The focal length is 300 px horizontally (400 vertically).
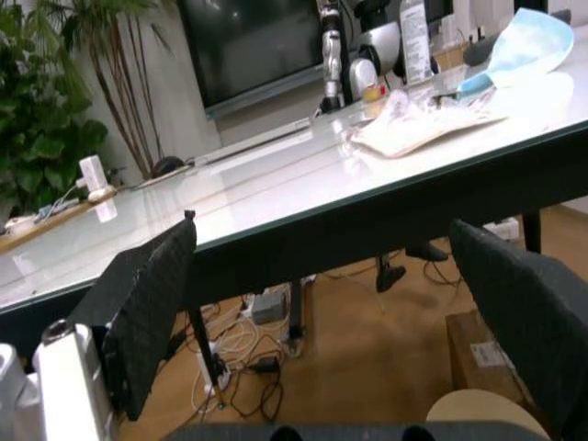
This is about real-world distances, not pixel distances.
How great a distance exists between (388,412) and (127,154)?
2641mm

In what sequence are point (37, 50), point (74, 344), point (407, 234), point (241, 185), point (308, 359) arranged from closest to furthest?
point (74, 344) < point (407, 234) < point (241, 185) < point (308, 359) < point (37, 50)

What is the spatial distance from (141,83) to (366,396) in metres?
2.42

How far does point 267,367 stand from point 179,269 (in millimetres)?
1315

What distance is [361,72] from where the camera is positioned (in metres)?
0.99

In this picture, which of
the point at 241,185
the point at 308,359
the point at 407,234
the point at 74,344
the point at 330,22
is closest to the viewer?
the point at 74,344

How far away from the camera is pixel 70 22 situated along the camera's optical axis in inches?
86.95

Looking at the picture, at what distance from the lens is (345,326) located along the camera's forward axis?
142.2 centimetres

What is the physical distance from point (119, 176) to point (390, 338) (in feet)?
8.45

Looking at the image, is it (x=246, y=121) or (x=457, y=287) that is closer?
(x=457, y=287)

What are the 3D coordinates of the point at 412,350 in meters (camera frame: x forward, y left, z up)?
(1.200, -0.499, -0.385)

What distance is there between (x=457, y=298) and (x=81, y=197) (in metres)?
2.01

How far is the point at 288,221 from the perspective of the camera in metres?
0.23

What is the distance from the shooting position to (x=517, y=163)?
20.0cm

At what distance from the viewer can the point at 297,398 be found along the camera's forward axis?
1.18 m

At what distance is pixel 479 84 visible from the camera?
1.259 ft

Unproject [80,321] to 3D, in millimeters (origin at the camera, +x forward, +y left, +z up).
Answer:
(75, 53, -18)

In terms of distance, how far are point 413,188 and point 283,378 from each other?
1190mm

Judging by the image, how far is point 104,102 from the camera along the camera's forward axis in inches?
99.43

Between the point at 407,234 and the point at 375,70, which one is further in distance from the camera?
the point at 375,70

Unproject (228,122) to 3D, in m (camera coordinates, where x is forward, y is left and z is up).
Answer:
(2.560, 0.522, 0.651)

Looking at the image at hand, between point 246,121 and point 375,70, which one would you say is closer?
point 375,70

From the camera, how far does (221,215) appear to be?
0.947ft
